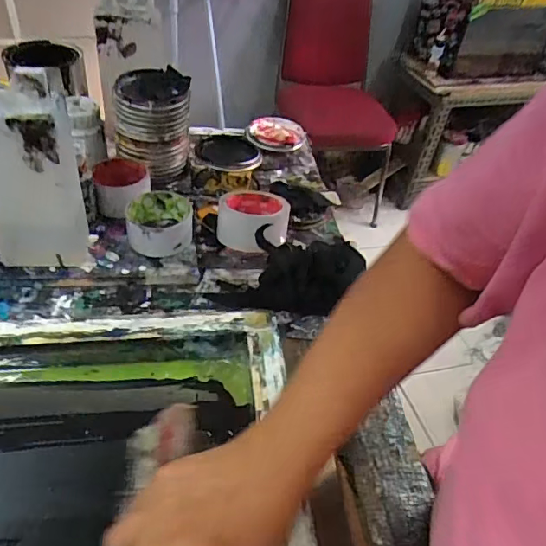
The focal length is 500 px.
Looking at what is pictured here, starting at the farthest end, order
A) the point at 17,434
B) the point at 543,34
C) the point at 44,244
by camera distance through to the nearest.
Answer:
the point at 543,34 > the point at 44,244 > the point at 17,434

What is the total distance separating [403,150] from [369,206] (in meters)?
0.274

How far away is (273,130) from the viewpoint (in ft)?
2.950

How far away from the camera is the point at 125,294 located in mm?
580

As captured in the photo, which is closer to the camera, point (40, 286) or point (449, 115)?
point (40, 286)

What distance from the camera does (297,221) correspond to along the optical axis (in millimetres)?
722

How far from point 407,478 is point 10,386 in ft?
1.267

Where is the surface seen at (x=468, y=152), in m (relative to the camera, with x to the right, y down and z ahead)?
(0.851, -0.525, 2.227)

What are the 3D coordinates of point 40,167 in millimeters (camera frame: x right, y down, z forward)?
(-235, -106, 490)

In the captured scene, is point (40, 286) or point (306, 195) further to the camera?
point (306, 195)

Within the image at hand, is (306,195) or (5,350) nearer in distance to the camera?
(5,350)

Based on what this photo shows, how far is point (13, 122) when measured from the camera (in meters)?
0.457

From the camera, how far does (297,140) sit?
2.936ft

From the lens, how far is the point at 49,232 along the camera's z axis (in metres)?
0.553

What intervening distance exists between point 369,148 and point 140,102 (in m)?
1.615

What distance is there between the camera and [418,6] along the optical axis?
2155mm

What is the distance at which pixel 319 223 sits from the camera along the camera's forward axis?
2.404 feet

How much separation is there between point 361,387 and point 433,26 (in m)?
2.050

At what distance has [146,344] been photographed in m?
0.484

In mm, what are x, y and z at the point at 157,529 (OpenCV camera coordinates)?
(-70, 156, 297)

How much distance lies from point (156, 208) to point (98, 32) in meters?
0.270

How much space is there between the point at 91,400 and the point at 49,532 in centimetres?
12.1

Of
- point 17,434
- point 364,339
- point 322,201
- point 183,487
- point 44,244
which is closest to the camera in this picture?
point 183,487
